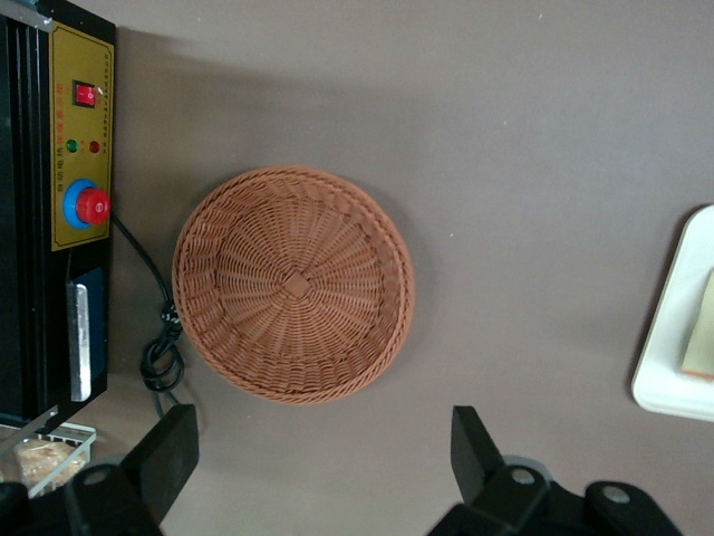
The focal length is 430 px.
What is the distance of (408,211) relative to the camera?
0.530 m

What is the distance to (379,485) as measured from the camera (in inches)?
24.90

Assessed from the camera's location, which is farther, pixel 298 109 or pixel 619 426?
pixel 619 426

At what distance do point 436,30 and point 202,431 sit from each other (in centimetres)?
61.9

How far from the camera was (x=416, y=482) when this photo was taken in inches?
24.60

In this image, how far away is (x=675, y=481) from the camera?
581 mm

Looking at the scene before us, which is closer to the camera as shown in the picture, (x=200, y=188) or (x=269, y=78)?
(x=269, y=78)

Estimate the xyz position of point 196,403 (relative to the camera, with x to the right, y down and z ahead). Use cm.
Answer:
(-23.8, 19.0, 63.0)

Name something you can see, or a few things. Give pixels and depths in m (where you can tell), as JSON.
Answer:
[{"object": "tray", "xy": [664, 357], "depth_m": 0.537}, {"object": "sandwich", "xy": [703, 341]}, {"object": "basket", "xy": [293, 283], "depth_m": 0.552}]

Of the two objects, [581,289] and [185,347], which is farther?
[185,347]

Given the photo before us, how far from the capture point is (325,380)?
1.820ft

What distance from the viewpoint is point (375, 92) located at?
50.1 cm

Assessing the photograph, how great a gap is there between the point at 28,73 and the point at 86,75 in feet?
0.218

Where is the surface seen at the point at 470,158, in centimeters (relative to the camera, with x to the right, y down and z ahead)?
(13.0, -13.6, 50.8)

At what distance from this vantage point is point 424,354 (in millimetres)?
575

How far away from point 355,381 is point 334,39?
0.402m

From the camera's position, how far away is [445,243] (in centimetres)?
53.5

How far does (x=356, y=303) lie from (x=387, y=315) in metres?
0.046
